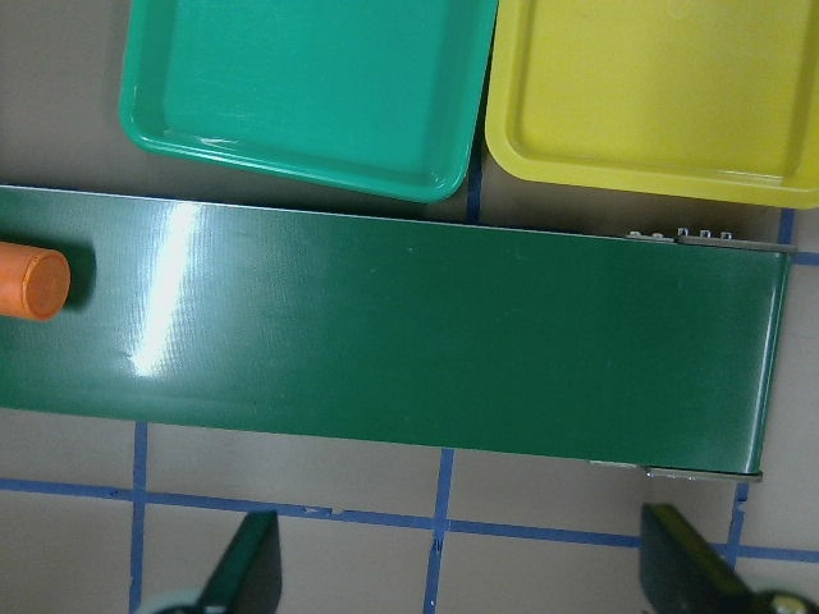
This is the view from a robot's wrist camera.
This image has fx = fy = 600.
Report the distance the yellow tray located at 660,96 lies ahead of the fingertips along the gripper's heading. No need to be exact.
Still 30 cm.
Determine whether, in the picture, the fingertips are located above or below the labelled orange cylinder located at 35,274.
In the picture, the fingertips are below the labelled orange cylinder located at 35,274.
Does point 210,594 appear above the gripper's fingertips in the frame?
No.
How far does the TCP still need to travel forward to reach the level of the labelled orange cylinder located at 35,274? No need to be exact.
Roughly 21 cm ahead of the tips.
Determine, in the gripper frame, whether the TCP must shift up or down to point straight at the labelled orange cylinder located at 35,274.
It's up.
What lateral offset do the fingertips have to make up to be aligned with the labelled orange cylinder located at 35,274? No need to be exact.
My estimate is 25 cm left.
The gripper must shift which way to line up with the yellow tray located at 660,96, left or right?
right
